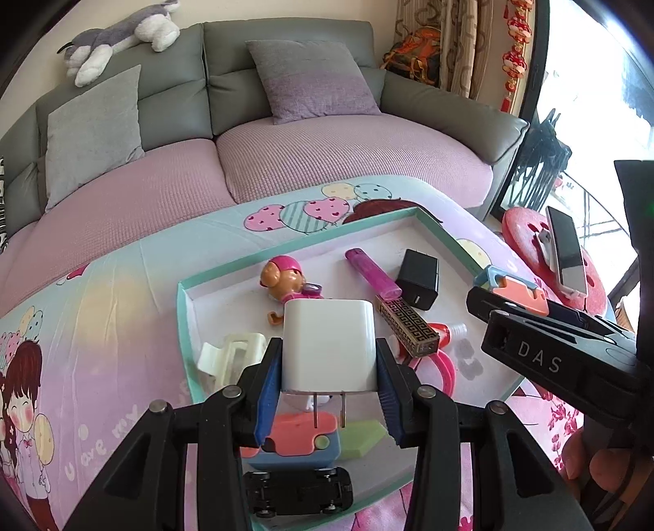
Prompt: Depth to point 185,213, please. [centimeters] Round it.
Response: Looks like 36 centimeters.

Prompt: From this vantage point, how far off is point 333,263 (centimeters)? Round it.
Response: The camera is 27 centimeters from point 333,263.

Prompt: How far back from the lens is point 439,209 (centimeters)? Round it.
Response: Roughly 35 centimeters from the viewpoint.

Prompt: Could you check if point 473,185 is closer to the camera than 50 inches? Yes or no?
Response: yes

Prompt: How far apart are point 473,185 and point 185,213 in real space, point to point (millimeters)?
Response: approx 756 millimeters

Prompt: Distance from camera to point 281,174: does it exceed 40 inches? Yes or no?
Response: no

